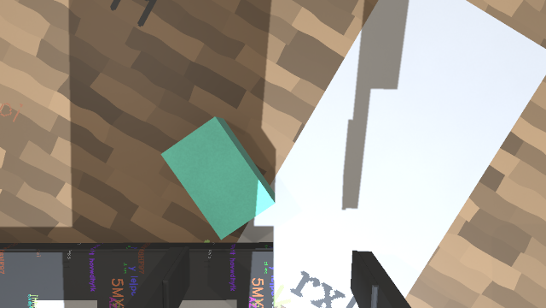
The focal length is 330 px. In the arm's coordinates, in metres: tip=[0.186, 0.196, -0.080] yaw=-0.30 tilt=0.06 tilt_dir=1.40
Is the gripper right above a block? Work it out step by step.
Block: at (220, 177)
Going straight down, the gripper lands at: (270, 250)
Offset right in the picture ≈ -0.021 m
Offset up in the picture ≈ 0.035 m
Picture right, in the arm's axes = (cos(yaw), sin(yaw)) = (cos(-0.30), sin(-0.30)) = (0.955, -0.296)
Picture up, in the arm's axes = (-sin(yaw), cos(yaw)) = (0.296, 0.955)
Move = offset right * picture right + offset up * picture up = -0.021 * (0.955, -0.296) + 0.035 * (0.296, 0.955) = (-0.010, 0.040) m
New position = tip + move = (0.186, 0.196) + (-0.010, 0.040) = (0.176, 0.236) m
Distance to move = sqrt((-0.010)^2 + 0.040^2) = 0.041 m
Lined up (within 0.02 m)? 0.041 >= 0.02, so no
